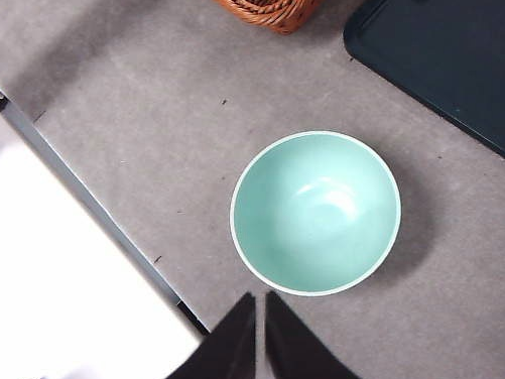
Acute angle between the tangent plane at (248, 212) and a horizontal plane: 75°
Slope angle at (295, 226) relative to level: 16°
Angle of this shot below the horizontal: 64°
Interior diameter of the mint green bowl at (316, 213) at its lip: 11cm
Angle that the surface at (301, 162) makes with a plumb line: 21°
